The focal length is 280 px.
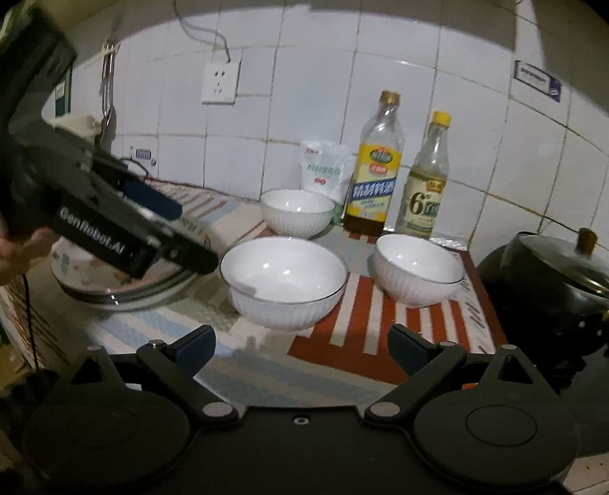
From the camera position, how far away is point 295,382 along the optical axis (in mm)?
224

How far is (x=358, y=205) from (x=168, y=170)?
0.490 m

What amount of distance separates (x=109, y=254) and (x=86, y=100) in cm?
95.2

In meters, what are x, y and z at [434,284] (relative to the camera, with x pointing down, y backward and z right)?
(0.021, -0.280, 0.144)

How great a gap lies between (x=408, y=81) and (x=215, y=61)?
0.404 metres

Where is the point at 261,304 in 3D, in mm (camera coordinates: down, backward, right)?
(31, -223, -30)

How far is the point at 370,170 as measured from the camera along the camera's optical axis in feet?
1.482

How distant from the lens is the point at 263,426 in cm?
5.3

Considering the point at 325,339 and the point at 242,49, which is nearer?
the point at 325,339

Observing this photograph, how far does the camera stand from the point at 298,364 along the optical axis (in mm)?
241

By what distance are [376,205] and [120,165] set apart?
1.330 feet

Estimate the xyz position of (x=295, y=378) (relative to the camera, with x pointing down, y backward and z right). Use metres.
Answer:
(0.096, -0.228, -0.004)

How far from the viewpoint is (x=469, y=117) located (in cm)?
40.2

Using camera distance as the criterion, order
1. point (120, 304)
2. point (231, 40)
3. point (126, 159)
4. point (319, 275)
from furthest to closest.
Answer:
1. point (126, 159)
2. point (231, 40)
3. point (319, 275)
4. point (120, 304)

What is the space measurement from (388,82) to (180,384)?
0.546m

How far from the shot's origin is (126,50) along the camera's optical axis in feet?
1.643

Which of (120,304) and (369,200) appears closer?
(120,304)

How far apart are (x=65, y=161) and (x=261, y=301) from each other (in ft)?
0.567

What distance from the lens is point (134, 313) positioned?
0.866ft

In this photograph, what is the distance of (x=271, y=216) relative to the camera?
1.365 feet

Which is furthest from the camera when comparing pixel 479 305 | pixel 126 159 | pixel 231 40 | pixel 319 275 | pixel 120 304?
pixel 126 159

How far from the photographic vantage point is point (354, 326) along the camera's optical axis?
295mm

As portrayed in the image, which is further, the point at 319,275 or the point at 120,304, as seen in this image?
the point at 319,275
